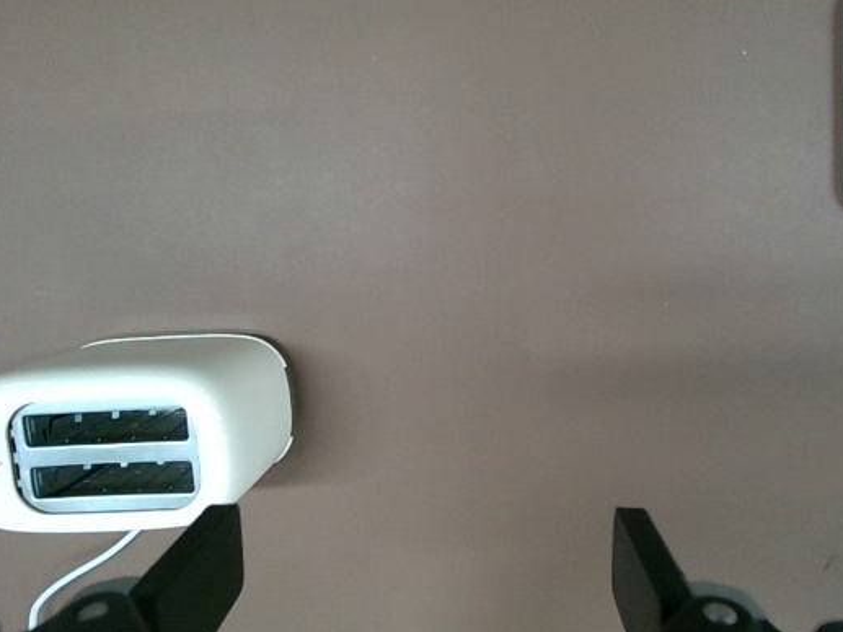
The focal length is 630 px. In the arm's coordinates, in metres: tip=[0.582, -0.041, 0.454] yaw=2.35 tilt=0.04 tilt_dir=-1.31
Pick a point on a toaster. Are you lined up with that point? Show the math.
Toaster: pixel (121, 448)
Going straight down, the gripper lands at: (471, 336)
Error right in the image ≈ -0.280 m
Error up in the image ≈ -0.069 m
Image right, in the arm's axes = (cos(yaw), sin(yaw)) = (cos(2.35), sin(2.35)) = (-0.703, 0.711)
Image up, in the arm's axes = (-sin(yaw), cos(yaw)) = (-0.711, -0.703)
Move = error right × image right + error up × image up = -0.280 × (-0.703, 0.711) + (-0.069) × (-0.711, -0.703) = (0.246, -0.151) m
Target = tip + move = (0.582, -0.041) + (0.246, -0.151) = (0.828, -0.192) m
Length of the move = √(0.246² + (-0.151)²) = 0.289 m
Lined up (within 0.02 m)? 0.289 ≥ 0.02, so no
